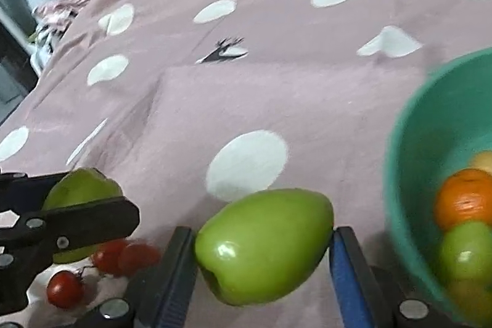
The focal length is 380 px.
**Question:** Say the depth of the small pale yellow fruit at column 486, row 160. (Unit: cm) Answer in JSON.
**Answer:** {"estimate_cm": 20.9}

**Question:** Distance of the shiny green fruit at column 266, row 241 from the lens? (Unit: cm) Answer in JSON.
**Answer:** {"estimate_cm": 10.1}

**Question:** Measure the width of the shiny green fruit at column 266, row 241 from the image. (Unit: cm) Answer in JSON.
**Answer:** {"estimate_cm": 4.2}

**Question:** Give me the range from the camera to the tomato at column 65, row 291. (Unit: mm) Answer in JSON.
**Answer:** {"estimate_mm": 227}

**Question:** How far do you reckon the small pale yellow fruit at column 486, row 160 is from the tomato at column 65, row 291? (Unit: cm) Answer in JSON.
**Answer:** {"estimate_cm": 29.7}

